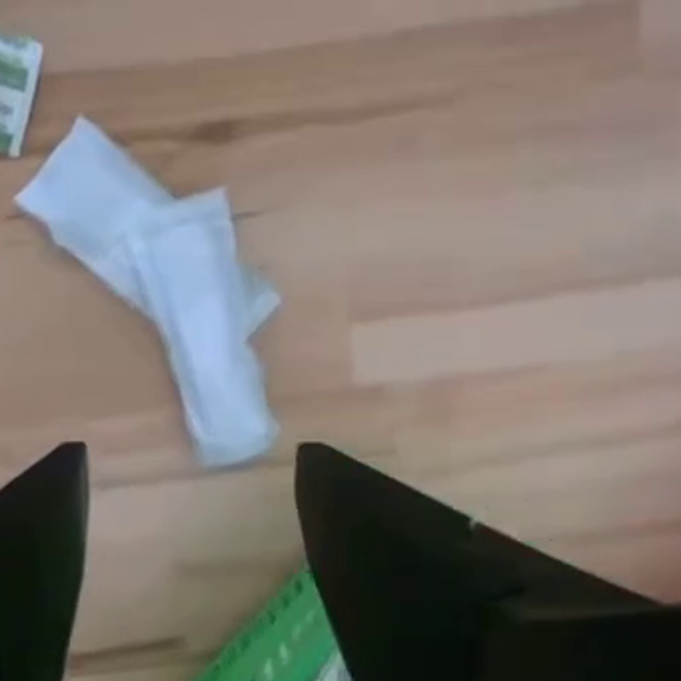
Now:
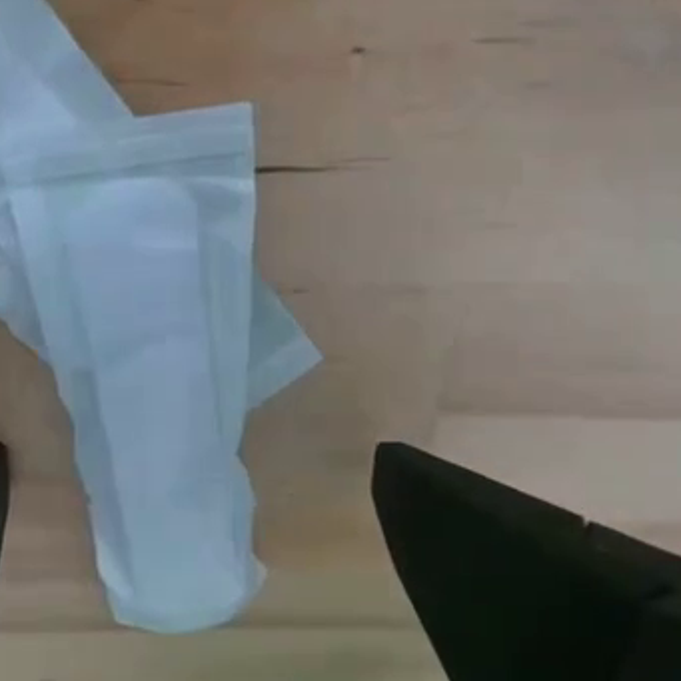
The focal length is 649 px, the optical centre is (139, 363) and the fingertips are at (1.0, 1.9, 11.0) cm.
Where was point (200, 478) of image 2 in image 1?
[233, 360]
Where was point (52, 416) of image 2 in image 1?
[156, 344]
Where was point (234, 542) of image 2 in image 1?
[256, 396]
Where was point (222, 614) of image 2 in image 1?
[259, 444]
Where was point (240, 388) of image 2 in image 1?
[246, 317]
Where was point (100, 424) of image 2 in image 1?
[182, 339]
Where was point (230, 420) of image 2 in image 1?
[243, 330]
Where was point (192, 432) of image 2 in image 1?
[223, 330]
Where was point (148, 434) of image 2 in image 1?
[203, 334]
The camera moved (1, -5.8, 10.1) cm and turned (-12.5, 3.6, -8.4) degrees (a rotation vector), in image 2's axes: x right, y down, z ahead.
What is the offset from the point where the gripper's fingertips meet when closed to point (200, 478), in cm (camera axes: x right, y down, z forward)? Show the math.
Same point in image 1: (233, 360)
Lens distortion: small
Without the rotation = (233, 360) rotated by (12.5, -3.6, 8.4) degrees = (203, 228)
Shift in y = 228 - 478 = -250 px
Pixels from centre = 228 - 363 = -135 px
Depth = (focal length * move down - pixels from centre * move ahead) / shift = (649 * (-5.8) - (-135) * 10.1) / (-250) = (-3764.2 - (-1363.5)) / (-250) = -2400.7 / (-250) = 9.6 cm
Right of the camera = (x - centre x) * depth / focal length = (200 - 139) * 9.6 / 649 = 0.9 cm
Down from the camera = (y - centre y) * depth / focal length = (478 - 363) * 9.6 / 649 = 1.7 cm
Offset = (right, down, depth) - fingertips = (0.9, 1.7, 9.6) - (1.0, 1.9, 11.0) = (-0.1, -0.2, -1.4) cm
Between the fingers? yes
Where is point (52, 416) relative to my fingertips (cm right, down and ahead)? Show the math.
Same point in image 1: (156, 344)
Lens distortion: small
Without the rotation = (156, 344) rotated by (12.5, -3.6, 8.4) degrees = (128, 199)
Shift in y = 199 - 416 = -217 px
Pixels from centre = 199 - 363 = -164 px
Depth = (focal length * move down - pixels from centre * move ahead) / shift = (649 * (-5.8) - (-164) * 10.1) / (-217) = (-3764.2 - (-1656.4)) / (-217) = -2107.8 / (-217) = 9.7 cm
Right of the camera = (x - centre x) * depth / focal length = (52 - 139) * 9.7 / 649 = -1.3 cm
Down from the camera = (y - centre y) * depth / focal length = (416 - 363) * 9.7 / 649 = 0.8 cm
Offset = (right, down, depth) - fingertips = (-1.3, 0.8, 9.7) - (1.0, 1.9, 11.0) = (-2.3, -1.1, -1.3) cm
Between the fingers? maybe
